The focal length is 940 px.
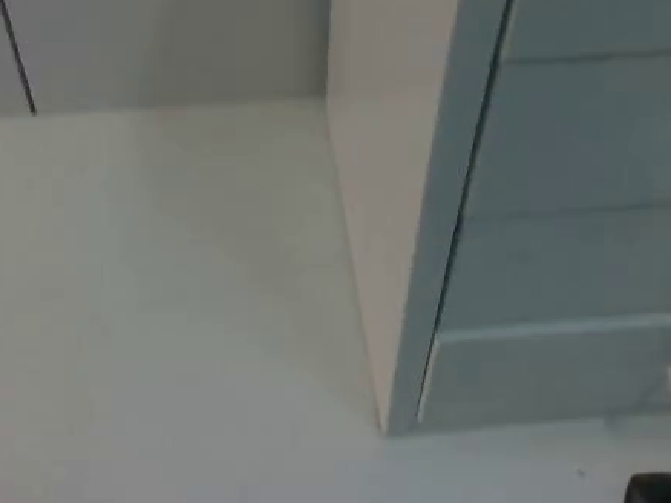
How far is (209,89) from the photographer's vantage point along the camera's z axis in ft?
2.138

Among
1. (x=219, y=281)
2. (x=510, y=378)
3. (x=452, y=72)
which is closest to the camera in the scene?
(x=452, y=72)

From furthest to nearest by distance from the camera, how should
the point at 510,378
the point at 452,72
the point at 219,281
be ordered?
the point at 219,281, the point at 510,378, the point at 452,72

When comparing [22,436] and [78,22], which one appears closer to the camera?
[22,436]

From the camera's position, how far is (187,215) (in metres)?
0.595

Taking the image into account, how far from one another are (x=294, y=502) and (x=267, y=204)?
0.668 feet

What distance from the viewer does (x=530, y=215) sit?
372mm

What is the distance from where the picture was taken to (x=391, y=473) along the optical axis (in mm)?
491

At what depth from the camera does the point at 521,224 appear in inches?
14.83

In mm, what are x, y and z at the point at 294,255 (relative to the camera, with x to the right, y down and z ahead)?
(-25, 2, 579)

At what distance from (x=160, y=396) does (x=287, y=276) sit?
108mm

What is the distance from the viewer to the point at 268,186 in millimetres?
614

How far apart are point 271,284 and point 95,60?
0.640 feet

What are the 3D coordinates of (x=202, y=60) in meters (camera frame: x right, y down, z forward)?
(-0.089, -0.127, 0.631)

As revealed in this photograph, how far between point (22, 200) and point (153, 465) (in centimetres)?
20.9

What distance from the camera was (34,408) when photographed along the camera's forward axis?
505 millimetres

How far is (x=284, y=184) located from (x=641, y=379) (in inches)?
10.04

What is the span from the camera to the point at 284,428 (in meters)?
0.504

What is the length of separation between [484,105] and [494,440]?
0.237 m

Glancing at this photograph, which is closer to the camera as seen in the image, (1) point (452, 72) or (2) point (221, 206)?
(1) point (452, 72)

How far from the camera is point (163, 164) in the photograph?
62.2 cm

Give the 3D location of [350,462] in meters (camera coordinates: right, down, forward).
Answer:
(0.008, 0.111, 0.494)
